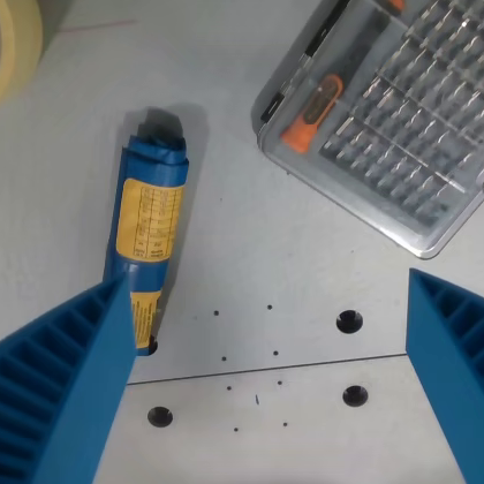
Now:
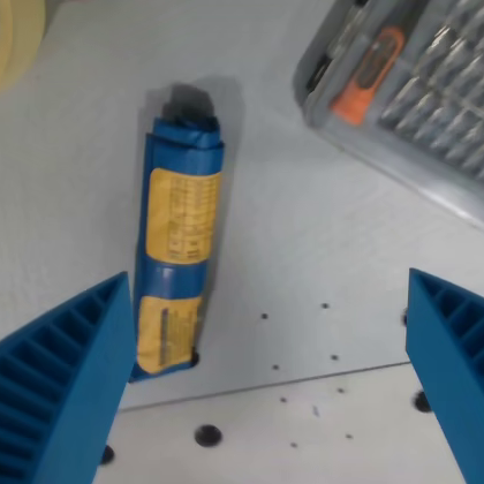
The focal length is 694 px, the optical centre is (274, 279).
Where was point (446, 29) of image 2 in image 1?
[378, 79]
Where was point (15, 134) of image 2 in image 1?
[8, 140]
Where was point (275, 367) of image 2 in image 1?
[224, 358]
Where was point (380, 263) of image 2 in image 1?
[319, 272]
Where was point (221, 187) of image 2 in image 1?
[184, 197]
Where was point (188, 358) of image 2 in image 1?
[146, 346]
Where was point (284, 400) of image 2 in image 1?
[229, 388]
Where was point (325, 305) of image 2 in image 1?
[269, 307]
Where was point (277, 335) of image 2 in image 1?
[227, 330]
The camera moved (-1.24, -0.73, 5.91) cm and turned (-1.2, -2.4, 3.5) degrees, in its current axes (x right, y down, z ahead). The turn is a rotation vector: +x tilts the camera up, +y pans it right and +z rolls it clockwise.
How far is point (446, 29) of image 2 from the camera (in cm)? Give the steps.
Same point in image 1: (378, 79)
Lens distortion: small
Without the rotation = (378, 79) rotated by (1.2, 2.4, -3.5) degrees = (396, 55)
Disparity in x = 396 - 446 = -50 px
Pixels from centre = 396 - 274 = 122 px
Depth = (focal length · move right - pixels from centre · move ahead) / disparity = (694 · (-1.24) - 122 · 5.91) / (-50) = (-860.56 - 721.02) / (-50) = -1581.58 / (-50) = 31.6 cm
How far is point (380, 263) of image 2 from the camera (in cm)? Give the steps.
Same point in image 1: (319, 272)
Lens distortion: small
Without the rotation = (319, 272) rotated by (1.2, 2.4, -3.5) degrees = (347, 254)
Disparity in x = 347 - 380 = -33 px
Pixels from centre = 347 - 274 = 73 px
Depth = (focal length · move right - pixels from centre · move ahead) / disparity = (694 · (-1.24) - 73 · 5.91) / (-33) = (-860.56 - 431.43) / (-33) = -1291.99 / (-33) = 39.2 cm
